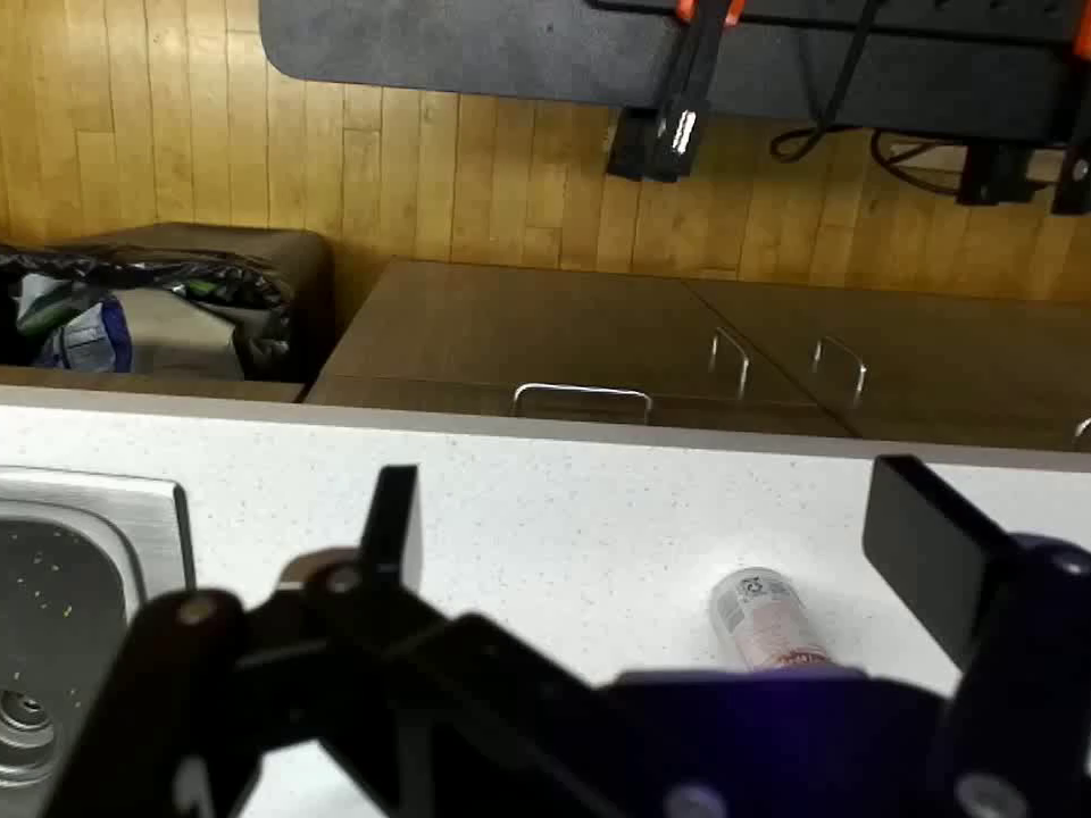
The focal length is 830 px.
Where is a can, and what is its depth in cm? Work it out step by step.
Location: (756, 609)
Edge pixels: (733, 643), (802, 607)
Apparent span = √((802 − 733)² + (643 − 607)²) = 78 px
True span ≈ 4.9 cm
Depth = focal length × true span ÷ apparent span = 830 × 4.9 ÷ 78 = 52.1 cm
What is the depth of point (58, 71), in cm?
125.4
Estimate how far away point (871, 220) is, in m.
1.35
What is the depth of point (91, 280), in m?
0.91
